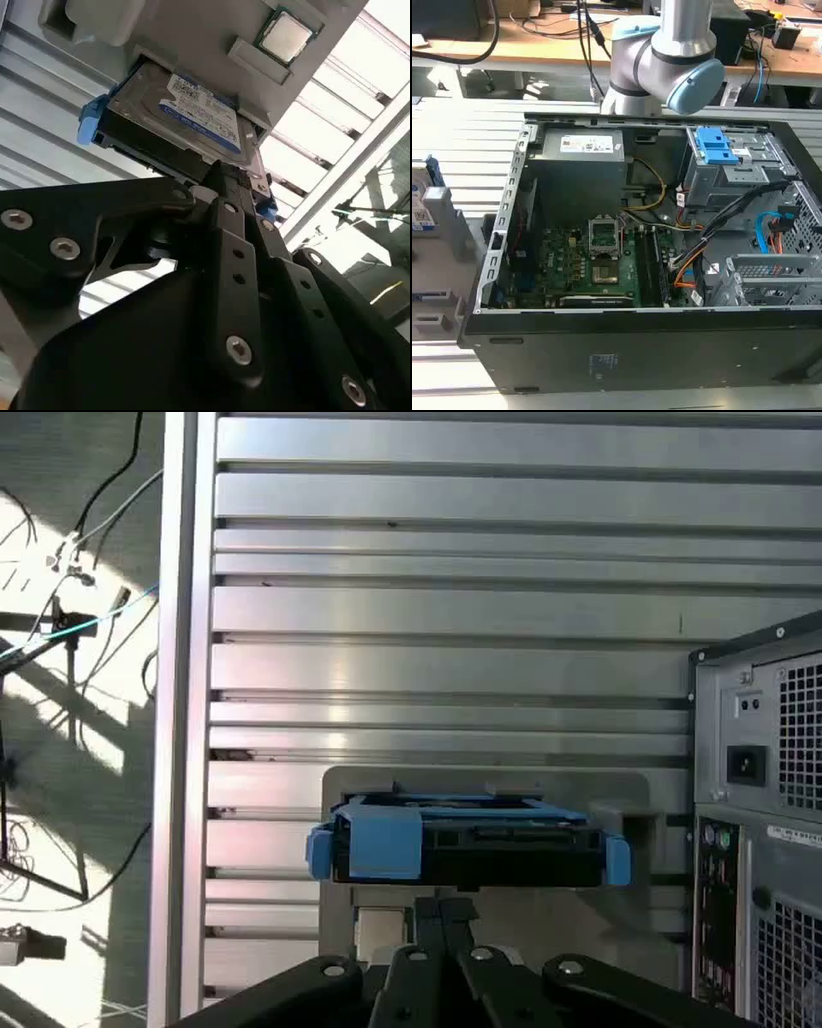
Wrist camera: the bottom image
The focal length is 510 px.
Q1. Say whether the surface at 182,451 is located less than 80 centimeters from the camera that shot this. Reply YES or NO.
A1. YES

Q2. How far from the disk @ 469,842 is the surface at 366,911? (Unit: cm)
A2. Around 16.4 centimeters.

Q3. In this image, which is closer: the disk @ 469,842 or the surface at 53,801?
A3. The disk @ 469,842 is the nearer one.

Q4. The surface at 389,871 to the surface at 619,675, how far? (Unit: cm)
A4. My estimate is 24.0 centimeters.

Q5. Which sits in front relative to the camera, the surface at 389,871 or the surface at 366,911?
A5. The surface at 389,871 is closest.

Q6. Range to the surface at 619,675? (Unit: cm)
A6. Maybe 34.8 centimeters.

Q7. What's the camera depth reading for the surface at 103,682? (Unit: cm)
A7. Looks like 118.6 centimeters.

